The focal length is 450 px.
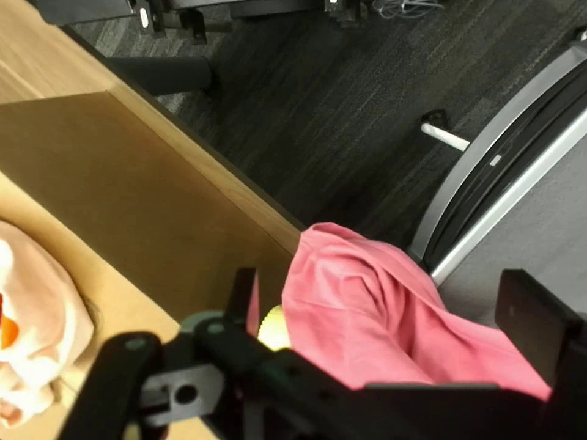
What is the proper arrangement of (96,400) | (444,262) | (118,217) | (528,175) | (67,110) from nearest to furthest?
(96,400) < (528,175) < (444,262) < (118,217) < (67,110)

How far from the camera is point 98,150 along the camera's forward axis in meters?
0.56

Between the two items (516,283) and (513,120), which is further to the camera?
(513,120)

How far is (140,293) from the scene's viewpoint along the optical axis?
0.44 meters

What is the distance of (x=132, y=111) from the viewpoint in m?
0.67

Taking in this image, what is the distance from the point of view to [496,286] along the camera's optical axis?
258 millimetres

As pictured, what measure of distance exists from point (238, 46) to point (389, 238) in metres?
0.76

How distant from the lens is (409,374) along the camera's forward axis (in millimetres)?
227

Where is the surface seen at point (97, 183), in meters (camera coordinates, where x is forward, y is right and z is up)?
(0.509, -0.222, 0.041)

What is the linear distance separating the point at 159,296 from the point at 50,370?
5.32 inches

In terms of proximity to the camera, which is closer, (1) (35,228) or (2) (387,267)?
(2) (387,267)

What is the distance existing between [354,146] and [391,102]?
6.63 inches

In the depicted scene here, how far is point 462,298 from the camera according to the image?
0.27 metres

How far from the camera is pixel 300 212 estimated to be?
4.861 ft

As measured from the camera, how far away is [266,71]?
53.56 inches

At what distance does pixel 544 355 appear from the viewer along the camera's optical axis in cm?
13.1

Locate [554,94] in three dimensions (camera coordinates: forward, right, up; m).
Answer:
(0.705, 0.410, 0.198)

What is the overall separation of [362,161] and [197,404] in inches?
51.16

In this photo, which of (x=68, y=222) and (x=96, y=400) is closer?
(x=96, y=400)

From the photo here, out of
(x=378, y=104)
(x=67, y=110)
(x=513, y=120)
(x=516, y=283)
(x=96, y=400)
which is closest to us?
(x=96, y=400)

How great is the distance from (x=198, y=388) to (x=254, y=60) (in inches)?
53.31

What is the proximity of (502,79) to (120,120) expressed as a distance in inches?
39.55

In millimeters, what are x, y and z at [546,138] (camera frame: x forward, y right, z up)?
(679, 383, 124)
